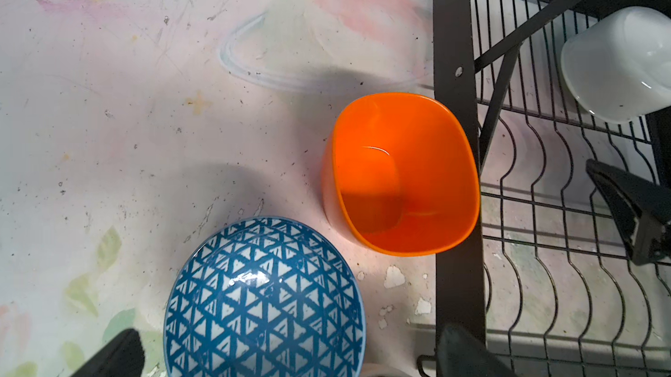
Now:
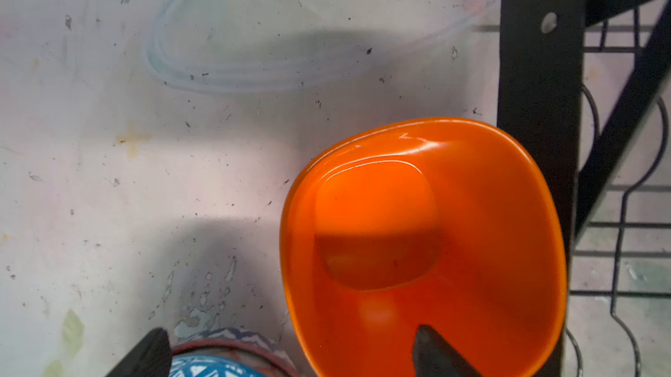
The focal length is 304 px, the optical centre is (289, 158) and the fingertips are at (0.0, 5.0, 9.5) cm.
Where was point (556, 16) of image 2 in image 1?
[462, 68]
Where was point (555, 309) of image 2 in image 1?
[474, 207]
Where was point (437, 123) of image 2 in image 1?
[402, 97]
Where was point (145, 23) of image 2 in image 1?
[222, 34]
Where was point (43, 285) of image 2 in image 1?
[91, 203]
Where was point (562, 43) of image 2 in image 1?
[465, 81]
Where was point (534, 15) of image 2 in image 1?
[451, 70]
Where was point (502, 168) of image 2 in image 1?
[440, 126]
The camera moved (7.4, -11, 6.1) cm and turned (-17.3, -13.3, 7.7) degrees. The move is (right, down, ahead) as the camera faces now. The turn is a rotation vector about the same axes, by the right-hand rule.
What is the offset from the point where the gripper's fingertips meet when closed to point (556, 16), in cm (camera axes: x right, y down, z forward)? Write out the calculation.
Same point in image 1: (462, 68)
Lens distortion: small
Corrected for the turn = (462, 68) rotated by (17.3, 13.3, -7.7) degrees = (593, -119)
Shift in y = -119 − 16 = -135 px
Pixels from centre = -119 − 158 = -277 px
Depth = (focal length × move down − pixels from centre × move ahead) / shift = (304 × (-11) − (-277) × 6.1) / (-135) = (-3344 − (-1689.7)) / (-135) = -1654.3 / (-135) = 12.3 cm
Right of the camera ≈ 10.8 cm
Down from the camera ≈ -5.3 cm
From the fingertips = (right, down, depth) − fingertips = (10.8, -5.3, 12.3) − (0.0, 5.0, 9.5) = (10.8, -10.3, 2.8) cm
Between the fingers? no
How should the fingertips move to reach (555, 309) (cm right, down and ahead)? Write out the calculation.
Same point in image 1: (474, 207)
Lens distortion: small
Corrected for the turn = (474, 207) rotated by (17.3, 13.3, -7.7) degrees = (591, 79)
Shift in y = 79 − 309 = -230 px
Pixels from centre = 79 − 158 = -79 px
Depth = (focal length × move down − pixels from centre × move ahead) / shift = (304 × (-11) − (-79) × 6.1) / (-230) = (-3344 − (-481.9)) / (-230) = -2862.1 / (-230) = 12.4 cm
Right of the camera ≈ 10.9 cm
Down from the camera ≈ 5.8 cm
From the fingertips = (right, down, depth) − fingertips = (10.9, 5.8, 12.4) − (0.0, 5.0, 9.5) = (10.9, 0.8, 2.9) cm
Between the fingers? no
